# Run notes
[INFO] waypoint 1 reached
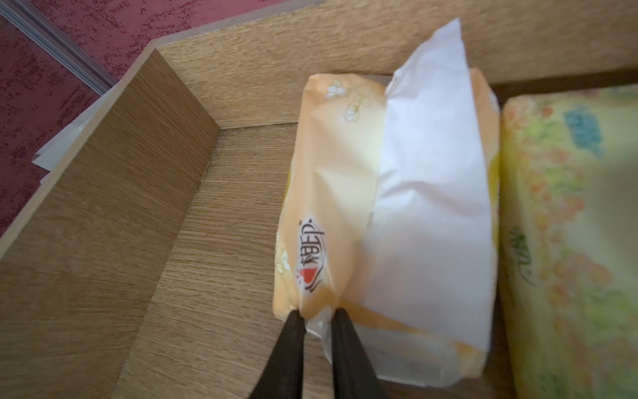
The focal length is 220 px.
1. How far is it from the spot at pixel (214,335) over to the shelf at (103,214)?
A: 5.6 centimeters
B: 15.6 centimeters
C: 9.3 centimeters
C
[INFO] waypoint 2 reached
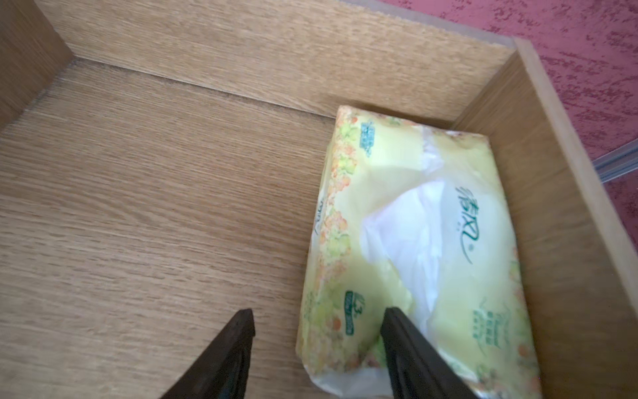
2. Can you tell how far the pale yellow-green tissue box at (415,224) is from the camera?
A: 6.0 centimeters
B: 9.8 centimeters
B
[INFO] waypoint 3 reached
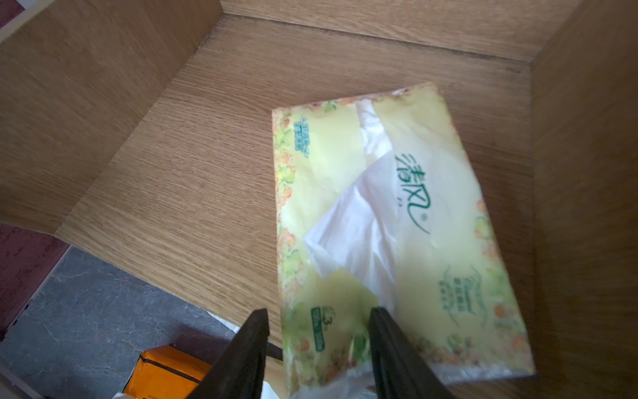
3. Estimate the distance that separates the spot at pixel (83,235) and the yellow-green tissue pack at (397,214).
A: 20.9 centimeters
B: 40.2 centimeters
A
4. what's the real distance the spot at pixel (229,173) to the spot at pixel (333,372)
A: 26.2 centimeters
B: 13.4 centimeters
B
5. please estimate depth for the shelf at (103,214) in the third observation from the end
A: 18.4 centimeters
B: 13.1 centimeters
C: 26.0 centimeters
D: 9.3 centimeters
B
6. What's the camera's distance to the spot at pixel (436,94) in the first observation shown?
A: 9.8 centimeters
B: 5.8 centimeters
A
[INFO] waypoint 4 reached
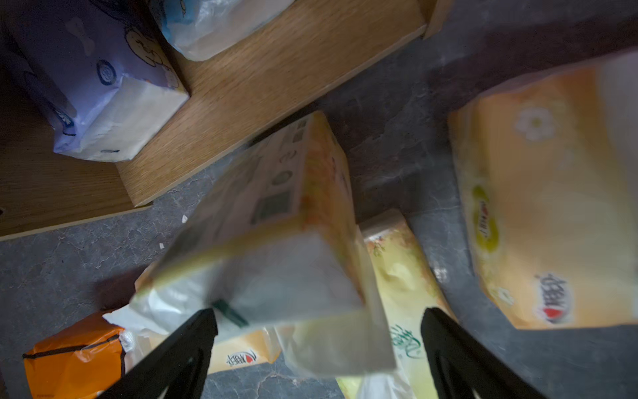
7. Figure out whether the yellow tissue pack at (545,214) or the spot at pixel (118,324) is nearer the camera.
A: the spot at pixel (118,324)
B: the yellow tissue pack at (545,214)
B
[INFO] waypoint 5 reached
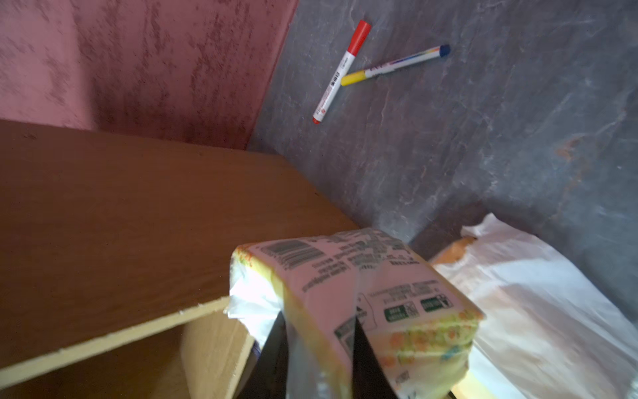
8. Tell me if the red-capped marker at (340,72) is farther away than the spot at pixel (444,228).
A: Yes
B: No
A
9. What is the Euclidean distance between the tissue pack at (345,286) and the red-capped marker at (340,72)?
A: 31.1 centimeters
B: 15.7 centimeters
A
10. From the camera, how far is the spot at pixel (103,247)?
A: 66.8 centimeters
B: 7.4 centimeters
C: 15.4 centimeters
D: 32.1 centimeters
C
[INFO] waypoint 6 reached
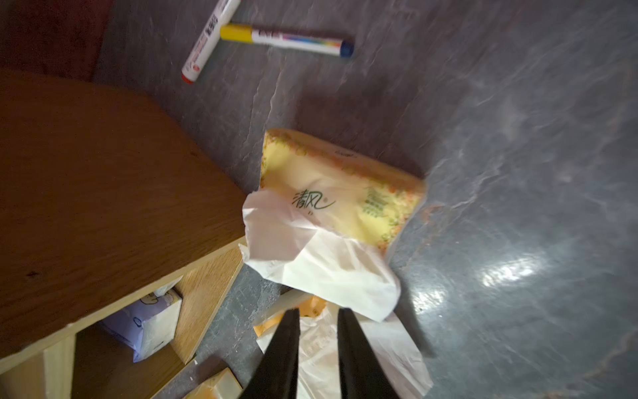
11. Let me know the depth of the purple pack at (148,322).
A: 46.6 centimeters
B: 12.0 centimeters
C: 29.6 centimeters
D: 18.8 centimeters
C
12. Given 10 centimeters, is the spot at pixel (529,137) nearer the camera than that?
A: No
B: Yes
A
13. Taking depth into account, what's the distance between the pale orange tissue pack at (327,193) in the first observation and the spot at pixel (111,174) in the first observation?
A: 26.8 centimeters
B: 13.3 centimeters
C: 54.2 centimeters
B
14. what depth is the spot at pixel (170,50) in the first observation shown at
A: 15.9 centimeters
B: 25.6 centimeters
A
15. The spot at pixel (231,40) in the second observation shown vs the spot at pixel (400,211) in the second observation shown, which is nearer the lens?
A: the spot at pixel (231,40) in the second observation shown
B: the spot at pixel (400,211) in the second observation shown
B
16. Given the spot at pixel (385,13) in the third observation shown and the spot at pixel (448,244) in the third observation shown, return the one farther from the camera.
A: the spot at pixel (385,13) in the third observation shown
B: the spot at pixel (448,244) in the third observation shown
A
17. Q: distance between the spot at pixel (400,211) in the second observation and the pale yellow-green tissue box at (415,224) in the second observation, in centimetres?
0.8 centimeters.
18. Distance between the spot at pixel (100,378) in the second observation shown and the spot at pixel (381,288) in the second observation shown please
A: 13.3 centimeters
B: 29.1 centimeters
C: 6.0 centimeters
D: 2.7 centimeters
A
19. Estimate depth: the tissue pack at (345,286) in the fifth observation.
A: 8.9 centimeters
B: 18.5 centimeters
A
